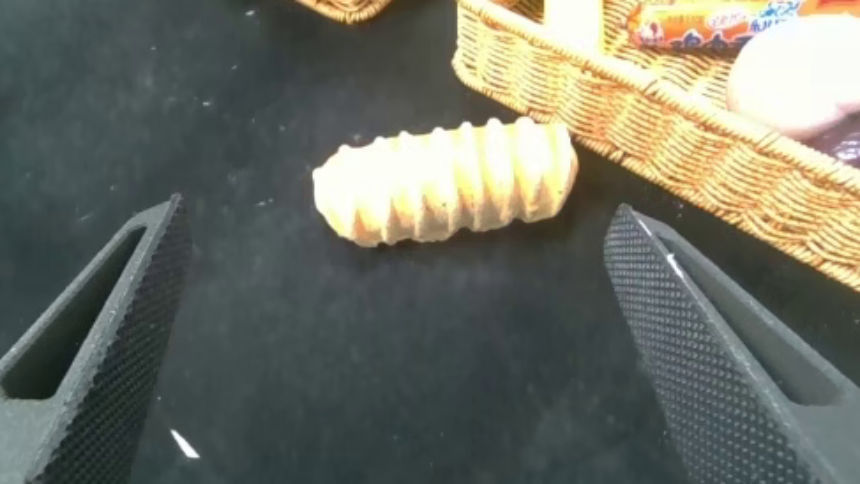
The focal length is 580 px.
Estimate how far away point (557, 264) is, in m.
0.308
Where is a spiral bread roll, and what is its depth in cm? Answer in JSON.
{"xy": [412, 188], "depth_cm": 30.7}
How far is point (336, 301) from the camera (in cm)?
32.2
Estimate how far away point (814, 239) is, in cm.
27.0
